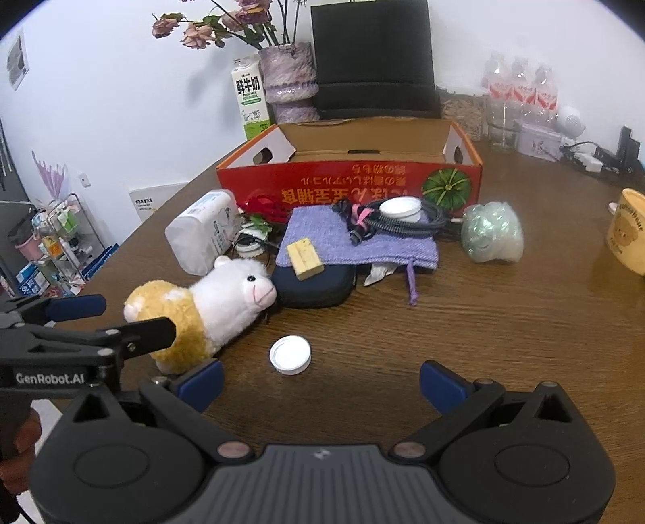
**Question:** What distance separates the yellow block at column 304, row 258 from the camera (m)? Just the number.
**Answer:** 0.240

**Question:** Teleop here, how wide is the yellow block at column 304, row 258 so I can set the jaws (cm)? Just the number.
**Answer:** 2.3

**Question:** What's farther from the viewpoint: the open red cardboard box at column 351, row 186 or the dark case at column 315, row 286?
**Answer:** open red cardboard box

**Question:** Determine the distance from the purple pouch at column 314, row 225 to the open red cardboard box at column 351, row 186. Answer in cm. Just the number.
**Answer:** 8.4

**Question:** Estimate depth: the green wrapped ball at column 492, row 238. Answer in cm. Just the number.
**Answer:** 23.7

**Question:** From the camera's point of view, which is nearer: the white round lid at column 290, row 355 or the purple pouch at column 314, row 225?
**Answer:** white round lid

